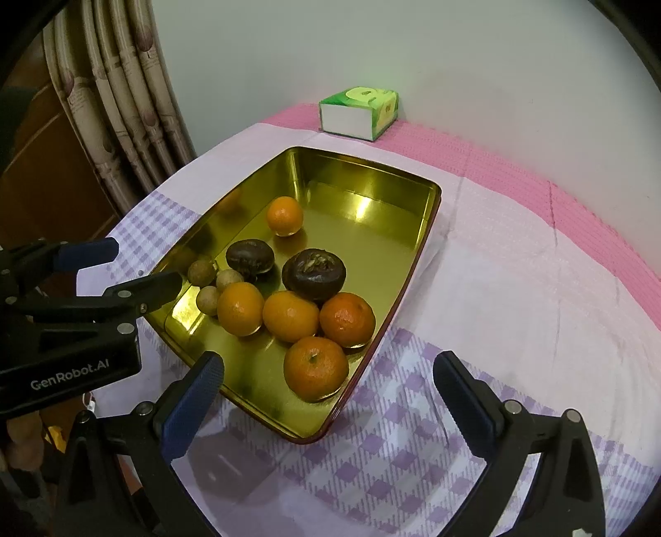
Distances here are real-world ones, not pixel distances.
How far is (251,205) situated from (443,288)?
0.202m

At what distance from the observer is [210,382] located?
0.276 feet

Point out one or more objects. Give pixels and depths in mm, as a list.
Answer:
- tan fruits (201, 272): 201 mm
- gold metal tray (386, 234): 237 mm

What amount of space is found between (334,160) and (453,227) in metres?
0.144

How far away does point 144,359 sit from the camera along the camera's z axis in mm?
178

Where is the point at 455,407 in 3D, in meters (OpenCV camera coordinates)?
(0.045, 0.045, 0.075)

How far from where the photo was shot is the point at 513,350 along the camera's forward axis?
16.5cm

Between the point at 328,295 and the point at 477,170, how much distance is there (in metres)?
0.312

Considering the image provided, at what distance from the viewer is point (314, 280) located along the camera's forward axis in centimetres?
16.1

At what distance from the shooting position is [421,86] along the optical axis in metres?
0.330

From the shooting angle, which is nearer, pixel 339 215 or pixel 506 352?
pixel 506 352

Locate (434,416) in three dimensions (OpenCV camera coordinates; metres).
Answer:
(0.072, 0.093, 0.146)

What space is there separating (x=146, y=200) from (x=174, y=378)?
11.78 inches

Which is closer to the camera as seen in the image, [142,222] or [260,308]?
[260,308]

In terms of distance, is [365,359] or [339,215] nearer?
[365,359]

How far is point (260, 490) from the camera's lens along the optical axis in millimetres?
123

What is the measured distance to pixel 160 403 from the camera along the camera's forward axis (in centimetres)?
6.0

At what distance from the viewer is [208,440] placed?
0.143 meters
